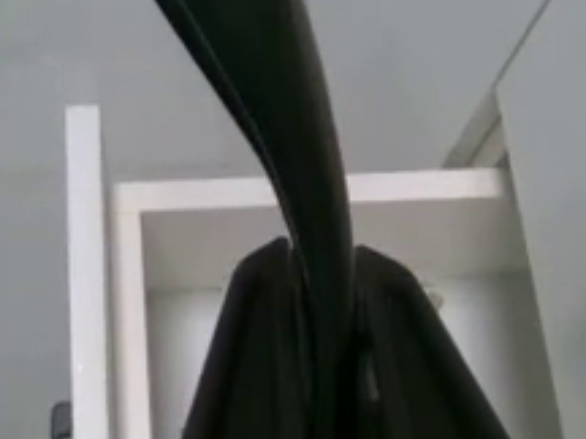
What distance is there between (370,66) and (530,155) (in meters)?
0.324

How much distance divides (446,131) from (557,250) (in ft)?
0.549

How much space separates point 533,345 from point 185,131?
0.538m

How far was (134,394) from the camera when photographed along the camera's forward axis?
17.56 inches

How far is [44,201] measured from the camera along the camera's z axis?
976mm

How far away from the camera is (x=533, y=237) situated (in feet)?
1.448

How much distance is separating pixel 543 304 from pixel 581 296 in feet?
0.133

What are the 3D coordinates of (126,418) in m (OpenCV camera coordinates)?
(-0.087, 0.102, 0.438)

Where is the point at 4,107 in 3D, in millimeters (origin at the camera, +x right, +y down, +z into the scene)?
(-340, -129, 1016)

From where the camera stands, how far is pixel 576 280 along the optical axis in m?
0.398

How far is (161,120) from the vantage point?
101.9 cm

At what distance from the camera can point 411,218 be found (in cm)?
52.5

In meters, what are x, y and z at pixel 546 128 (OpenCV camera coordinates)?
(0.117, -0.042, 0.425)

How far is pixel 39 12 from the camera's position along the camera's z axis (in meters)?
1.066

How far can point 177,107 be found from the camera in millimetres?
1027

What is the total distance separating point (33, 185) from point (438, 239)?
1.883 ft

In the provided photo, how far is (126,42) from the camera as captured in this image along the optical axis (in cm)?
105.5
